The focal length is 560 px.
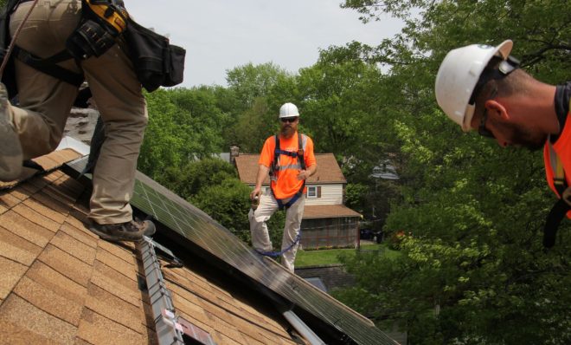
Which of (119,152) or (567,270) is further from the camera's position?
(567,270)

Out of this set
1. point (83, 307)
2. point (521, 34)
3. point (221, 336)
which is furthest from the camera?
point (521, 34)

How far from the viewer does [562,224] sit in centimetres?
977

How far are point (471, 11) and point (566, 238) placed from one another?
4496mm

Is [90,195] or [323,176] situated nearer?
[90,195]

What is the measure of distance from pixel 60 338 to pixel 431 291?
11.4 m

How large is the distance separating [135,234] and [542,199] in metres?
8.28

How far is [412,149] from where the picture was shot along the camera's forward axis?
1220 centimetres

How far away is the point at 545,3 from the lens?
952 centimetres

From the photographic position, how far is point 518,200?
10.2 meters

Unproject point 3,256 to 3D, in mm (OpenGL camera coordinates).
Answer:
(-927, -275, -1826)

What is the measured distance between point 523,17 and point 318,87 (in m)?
45.5

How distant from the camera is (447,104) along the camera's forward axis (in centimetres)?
218

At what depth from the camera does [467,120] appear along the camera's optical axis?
218 cm

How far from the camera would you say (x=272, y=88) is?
188 feet

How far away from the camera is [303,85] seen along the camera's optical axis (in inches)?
2163

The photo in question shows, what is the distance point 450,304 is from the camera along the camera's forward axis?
46.0ft

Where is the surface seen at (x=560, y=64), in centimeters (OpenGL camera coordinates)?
(467, 183, -945)

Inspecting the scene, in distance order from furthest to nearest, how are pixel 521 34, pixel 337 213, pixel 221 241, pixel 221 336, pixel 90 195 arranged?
pixel 337 213
pixel 521 34
pixel 221 241
pixel 90 195
pixel 221 336

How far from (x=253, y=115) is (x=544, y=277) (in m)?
57.3

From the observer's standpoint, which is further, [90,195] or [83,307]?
[90,195]

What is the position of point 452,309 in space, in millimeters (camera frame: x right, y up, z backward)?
(3980, -3277, -13266)

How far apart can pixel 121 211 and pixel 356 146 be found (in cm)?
5035
